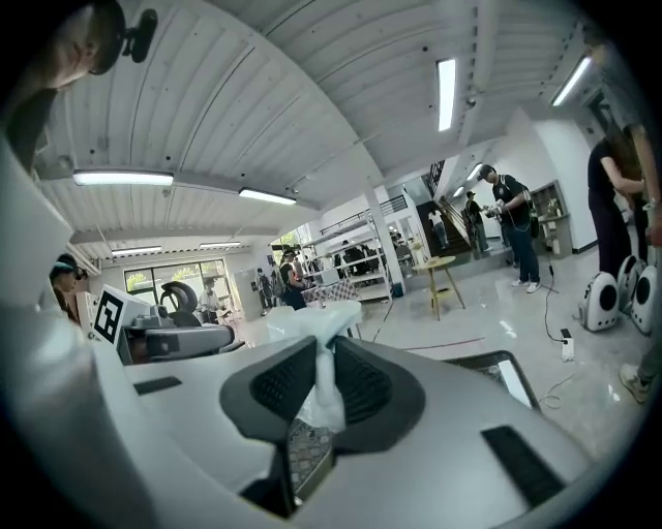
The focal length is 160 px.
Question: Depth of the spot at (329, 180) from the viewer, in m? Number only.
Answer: 3.14

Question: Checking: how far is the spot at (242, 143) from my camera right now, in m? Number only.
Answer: 1.59

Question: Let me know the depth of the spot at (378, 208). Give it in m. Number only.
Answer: 3.44

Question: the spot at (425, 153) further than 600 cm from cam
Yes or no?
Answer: no

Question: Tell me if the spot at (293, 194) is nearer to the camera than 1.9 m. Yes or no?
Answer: no

